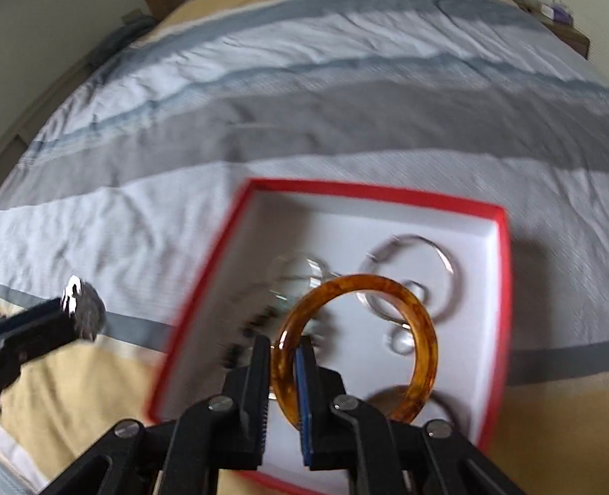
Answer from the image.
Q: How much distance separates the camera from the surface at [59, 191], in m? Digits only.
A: 0.431
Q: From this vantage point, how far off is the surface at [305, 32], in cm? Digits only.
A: 54.7
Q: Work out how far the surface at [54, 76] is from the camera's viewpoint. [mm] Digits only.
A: 1098
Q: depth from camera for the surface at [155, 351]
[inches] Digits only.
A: 8.5
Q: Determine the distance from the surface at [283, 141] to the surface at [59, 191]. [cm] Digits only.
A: 44.6
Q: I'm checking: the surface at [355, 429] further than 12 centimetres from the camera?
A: No
